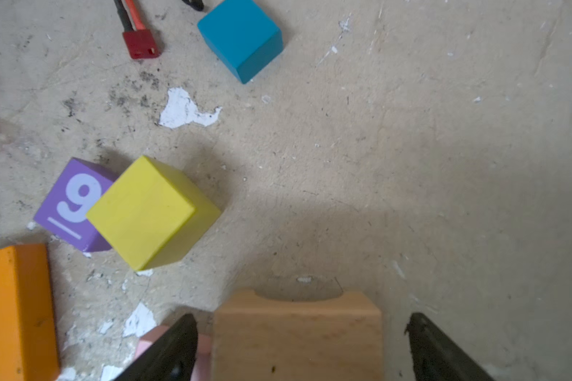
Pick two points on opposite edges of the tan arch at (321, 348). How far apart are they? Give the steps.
Actual size ≈ 5.4 cm
Endpoints: (213, 347), (383, 350)
Apparent size = sqrt((383 - 213)^2 + (350 - 347)^2) = 170 px
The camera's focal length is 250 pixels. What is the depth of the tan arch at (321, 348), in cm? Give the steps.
Depth = focal length * actual size / apparent size = 250 * 5.4 / 170 = 7.9 cm
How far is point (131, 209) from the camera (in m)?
0.09
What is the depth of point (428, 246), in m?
0.12
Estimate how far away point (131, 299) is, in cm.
11.5
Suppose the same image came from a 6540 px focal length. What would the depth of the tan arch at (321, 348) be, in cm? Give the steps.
Depth = focal length * actual size / apparent size = 6540 * 5.4 / 170 = 207.7 cm
